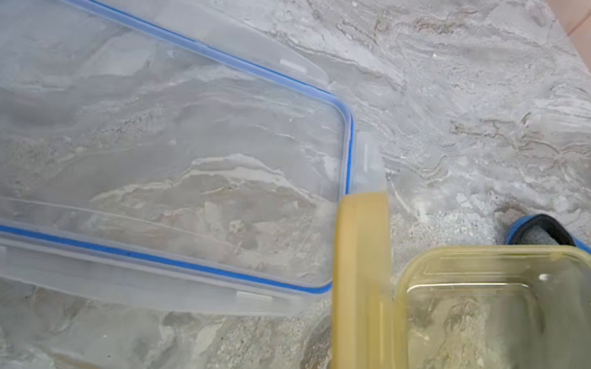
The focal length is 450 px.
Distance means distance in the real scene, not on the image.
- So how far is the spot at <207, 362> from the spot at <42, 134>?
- Around 14.6 cm.
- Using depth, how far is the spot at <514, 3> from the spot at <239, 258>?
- Around 45.8 cm.
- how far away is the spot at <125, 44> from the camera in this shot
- Around 31.8 cm.
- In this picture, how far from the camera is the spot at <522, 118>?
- Around 42.7 cm.
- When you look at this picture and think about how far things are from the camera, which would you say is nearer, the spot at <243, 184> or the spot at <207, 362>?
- The spot at <207, 362>.
